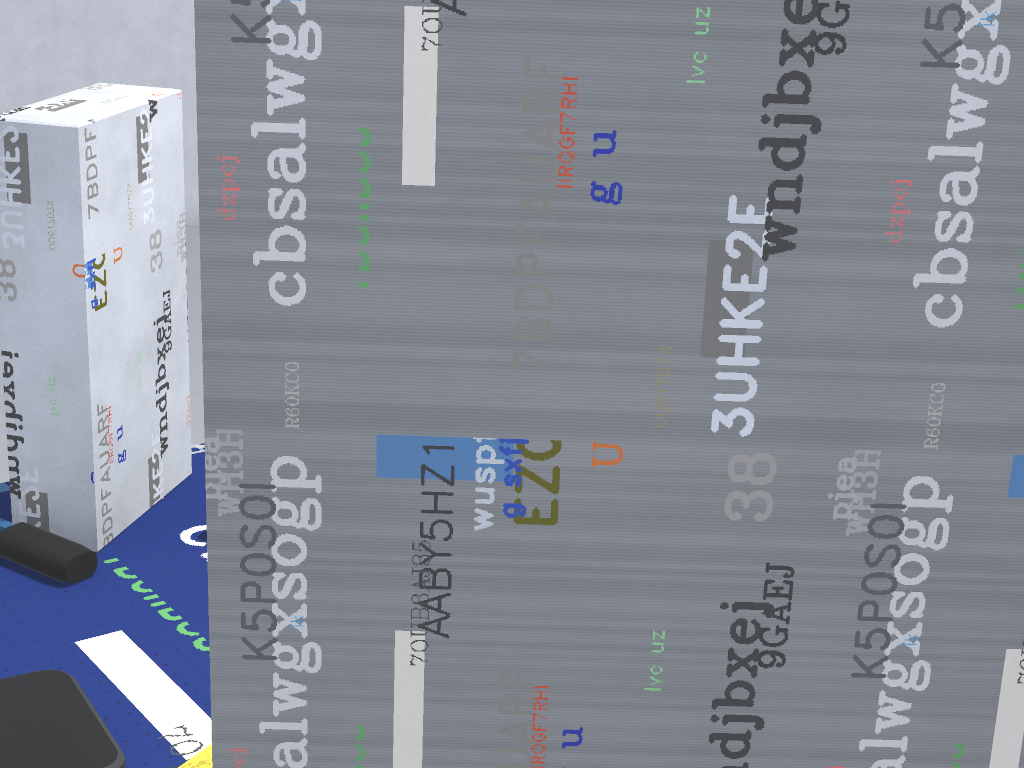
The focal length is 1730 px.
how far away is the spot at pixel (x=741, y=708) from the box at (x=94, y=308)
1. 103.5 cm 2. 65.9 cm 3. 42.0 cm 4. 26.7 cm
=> 3
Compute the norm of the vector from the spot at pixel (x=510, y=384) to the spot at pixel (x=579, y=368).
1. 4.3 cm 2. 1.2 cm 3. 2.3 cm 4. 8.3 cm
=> 2
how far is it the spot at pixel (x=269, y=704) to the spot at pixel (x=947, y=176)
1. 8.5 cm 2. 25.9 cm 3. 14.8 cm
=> 3
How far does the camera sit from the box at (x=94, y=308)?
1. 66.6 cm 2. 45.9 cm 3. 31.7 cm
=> 1
